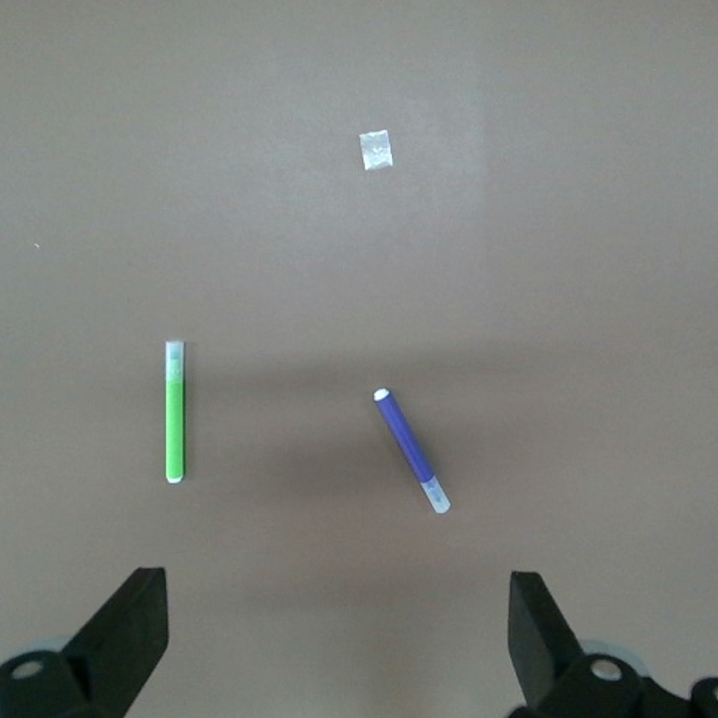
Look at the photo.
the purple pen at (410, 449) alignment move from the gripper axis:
4.0 centimeters to the right, 4.7 centimeters down.
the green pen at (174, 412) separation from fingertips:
39.6 centimeters.
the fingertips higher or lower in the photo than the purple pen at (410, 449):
Lower.
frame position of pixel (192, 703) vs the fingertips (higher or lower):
Lower.
